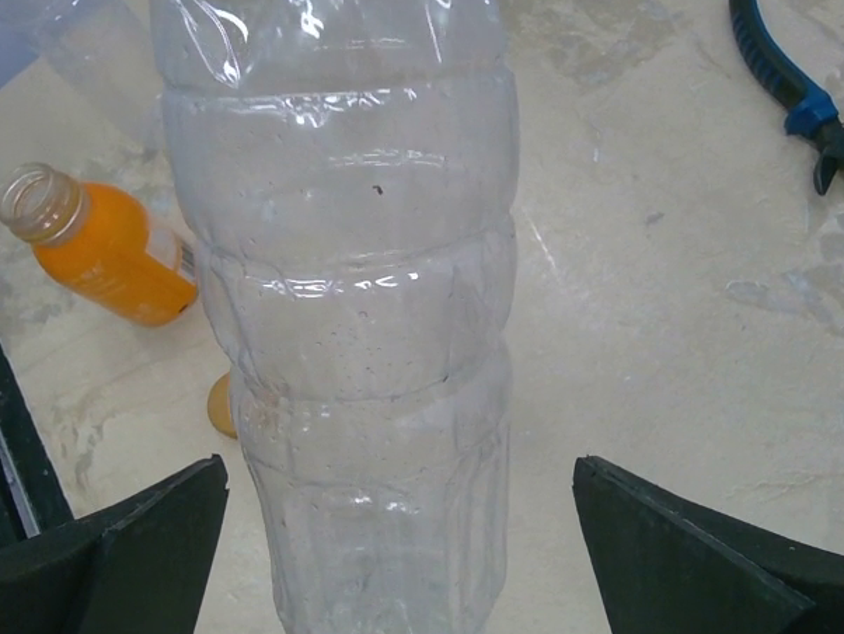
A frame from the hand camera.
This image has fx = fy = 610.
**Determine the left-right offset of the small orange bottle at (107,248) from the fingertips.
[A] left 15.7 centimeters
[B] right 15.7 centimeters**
A

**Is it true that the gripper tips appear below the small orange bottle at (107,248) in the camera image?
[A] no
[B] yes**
B

